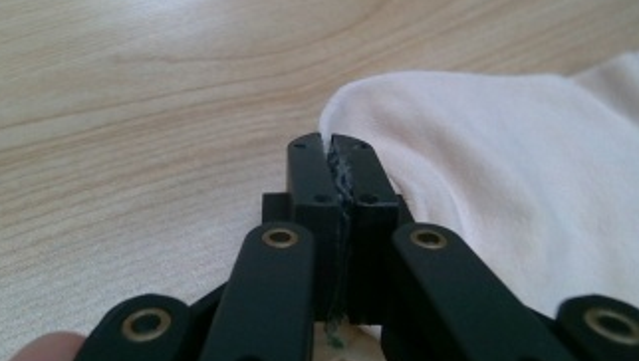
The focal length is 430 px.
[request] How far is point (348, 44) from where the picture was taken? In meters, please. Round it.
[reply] 0.14
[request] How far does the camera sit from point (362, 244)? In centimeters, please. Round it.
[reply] 8
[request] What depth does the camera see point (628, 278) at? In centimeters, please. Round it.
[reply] 11
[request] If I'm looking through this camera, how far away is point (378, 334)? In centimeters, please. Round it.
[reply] 9
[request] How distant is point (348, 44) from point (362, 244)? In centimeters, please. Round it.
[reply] 8
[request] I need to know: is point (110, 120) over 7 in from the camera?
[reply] No.
